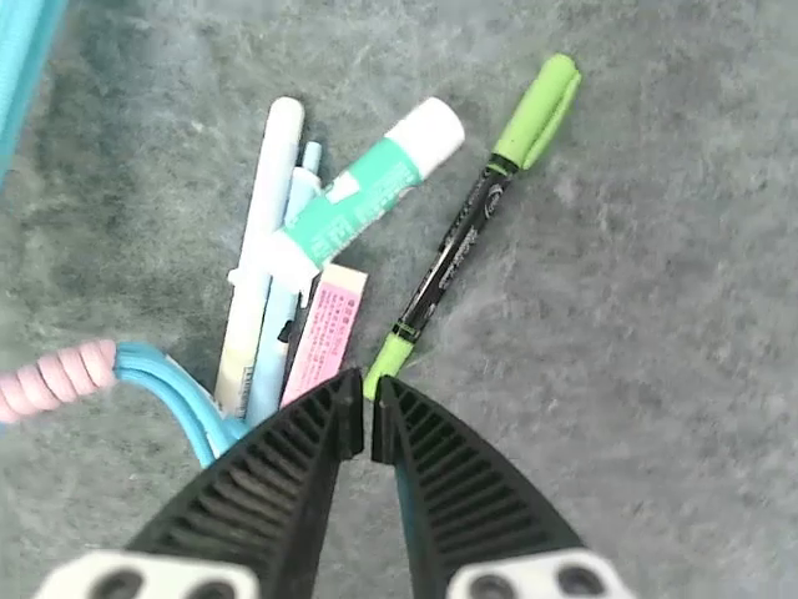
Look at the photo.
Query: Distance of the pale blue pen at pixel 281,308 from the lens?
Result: Roughly 0.207 metres.
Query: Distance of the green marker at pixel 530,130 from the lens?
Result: Roughly 0.204 metres.
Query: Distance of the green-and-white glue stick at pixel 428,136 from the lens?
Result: Roughly 0.196 metres.
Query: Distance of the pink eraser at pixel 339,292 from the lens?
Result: Roughly 0.202 metres.
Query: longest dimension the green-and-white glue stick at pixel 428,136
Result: I'd put the green-and-white glue stick at pixel 428,136 at 0.086 metres.
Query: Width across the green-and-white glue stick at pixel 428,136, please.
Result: Approximately 0.020 metres.
